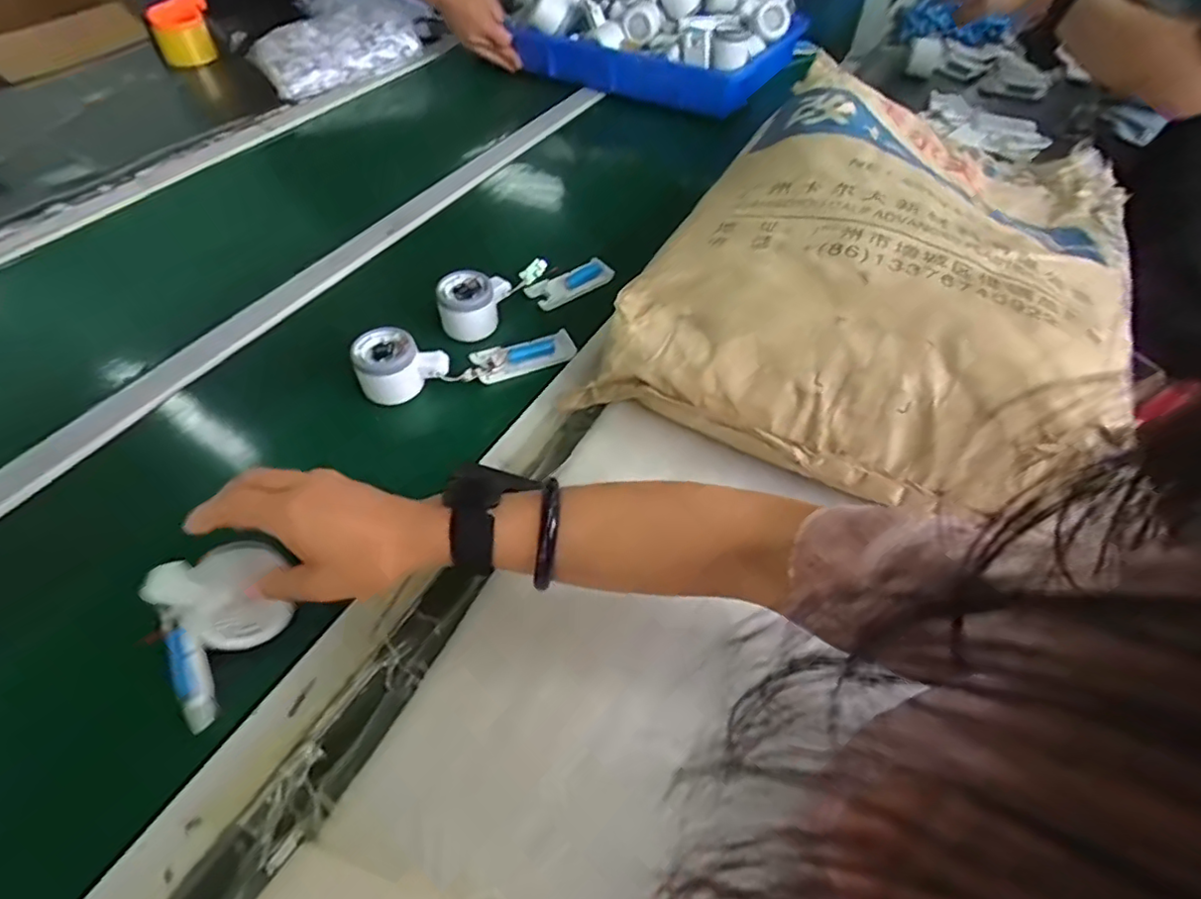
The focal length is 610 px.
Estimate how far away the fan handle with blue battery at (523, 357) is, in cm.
63.3
